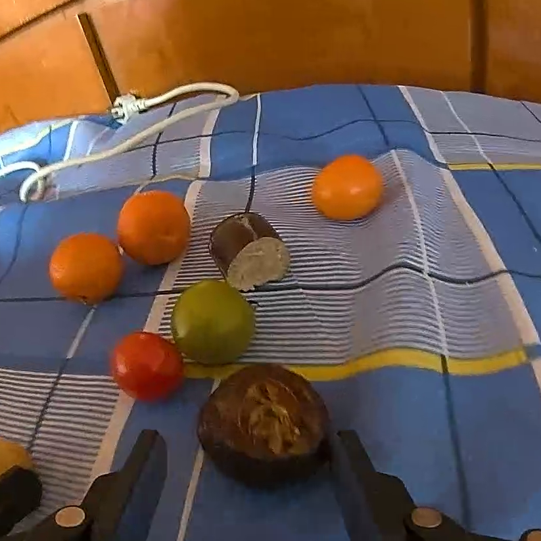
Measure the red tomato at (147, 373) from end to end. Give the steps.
Real span ≈ 2.7 cm
Opposite edges: (147, 332), (147, 401)
Apparent span = 401 - 332 = 69 px
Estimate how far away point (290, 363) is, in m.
0.159
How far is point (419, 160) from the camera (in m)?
0.223
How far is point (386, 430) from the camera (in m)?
0.130
